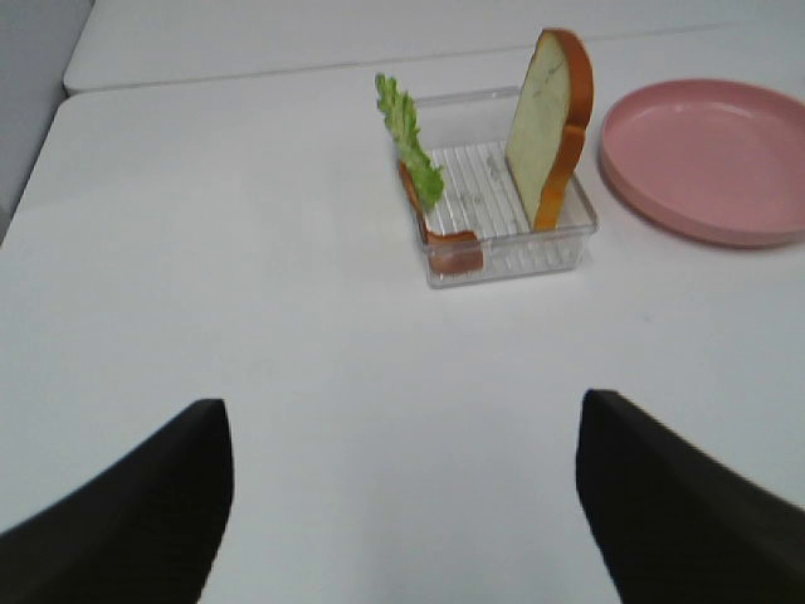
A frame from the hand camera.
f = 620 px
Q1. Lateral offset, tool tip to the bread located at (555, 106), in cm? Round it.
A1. 12 centimeters to the right

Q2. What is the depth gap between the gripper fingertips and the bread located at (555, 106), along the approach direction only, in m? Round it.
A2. Roughly 0.37 meters

